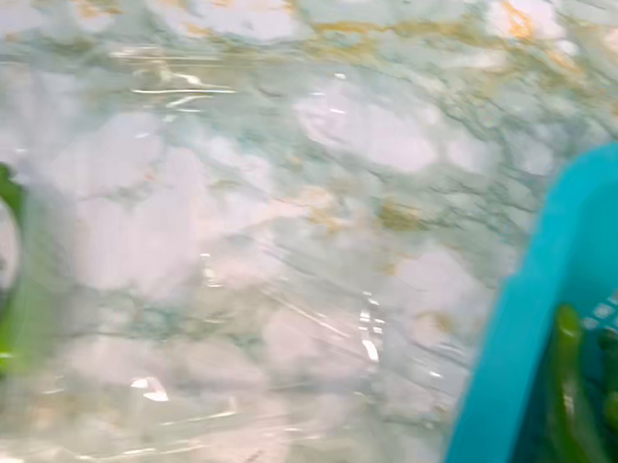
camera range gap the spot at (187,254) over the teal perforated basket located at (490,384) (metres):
0.13
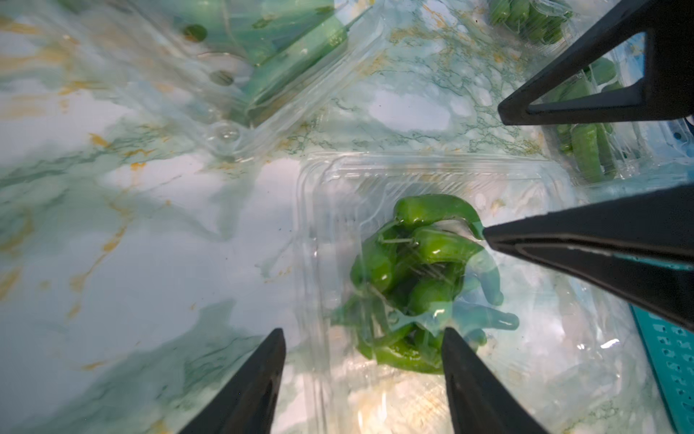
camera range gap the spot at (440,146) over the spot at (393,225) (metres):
0.07
